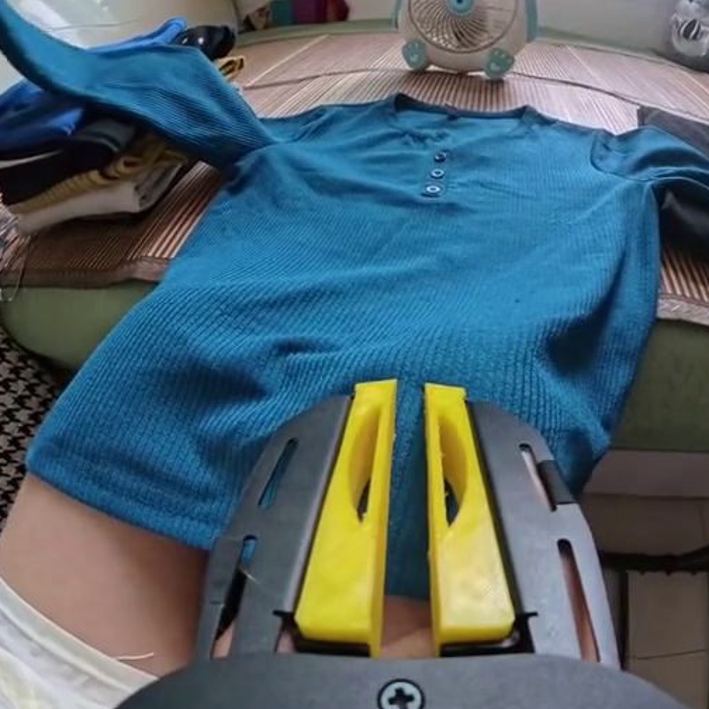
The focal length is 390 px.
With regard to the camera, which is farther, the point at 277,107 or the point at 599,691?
the point at 277,107

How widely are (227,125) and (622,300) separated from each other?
0.514 m

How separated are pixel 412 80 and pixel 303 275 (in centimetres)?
63.7

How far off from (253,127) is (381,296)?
35.0 centimetres

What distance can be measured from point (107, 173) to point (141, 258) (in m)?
0.117

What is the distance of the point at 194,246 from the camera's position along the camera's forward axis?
458 millimetres

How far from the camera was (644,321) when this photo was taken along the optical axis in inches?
11.17

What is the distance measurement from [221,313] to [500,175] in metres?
0.367

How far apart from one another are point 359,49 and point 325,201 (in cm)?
91.1

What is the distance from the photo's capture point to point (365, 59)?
89.8 centimetres

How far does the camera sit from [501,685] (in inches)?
1.52

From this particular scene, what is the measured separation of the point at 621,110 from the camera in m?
0.574

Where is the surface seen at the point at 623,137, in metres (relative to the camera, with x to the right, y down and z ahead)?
(0.386, -0.344, 0.455)

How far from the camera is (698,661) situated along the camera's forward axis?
40.0 centimetres

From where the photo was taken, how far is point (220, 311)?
0.926 feet

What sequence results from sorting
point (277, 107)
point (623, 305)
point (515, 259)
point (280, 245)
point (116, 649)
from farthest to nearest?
point (277, 107) → point (280, 245) → point (515, 259) → point (623, 305) → point (116, 649)

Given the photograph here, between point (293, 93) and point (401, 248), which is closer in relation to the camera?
point (401, 248)

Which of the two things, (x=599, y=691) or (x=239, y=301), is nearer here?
(x=599, y=691)

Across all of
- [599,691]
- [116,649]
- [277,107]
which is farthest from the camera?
[277,107]

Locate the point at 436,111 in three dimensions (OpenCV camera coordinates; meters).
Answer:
(0.123, -0.412, 0.590)

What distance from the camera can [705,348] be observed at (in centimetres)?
27.1

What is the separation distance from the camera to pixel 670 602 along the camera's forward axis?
19.36 inches

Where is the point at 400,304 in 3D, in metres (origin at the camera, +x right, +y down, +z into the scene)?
(0.037, -0.042, 0.322)
